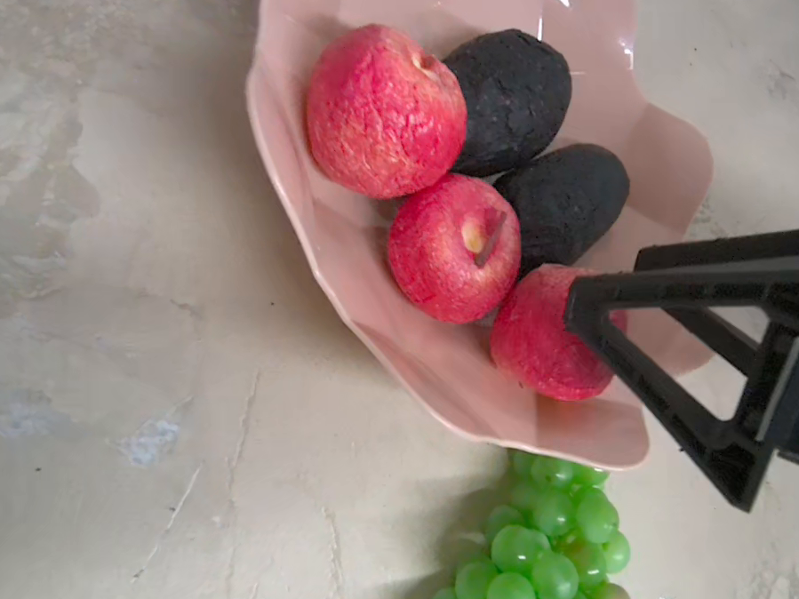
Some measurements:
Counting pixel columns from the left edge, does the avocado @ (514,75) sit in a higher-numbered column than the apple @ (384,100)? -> Yes.
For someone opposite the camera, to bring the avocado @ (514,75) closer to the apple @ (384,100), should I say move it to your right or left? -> Right.
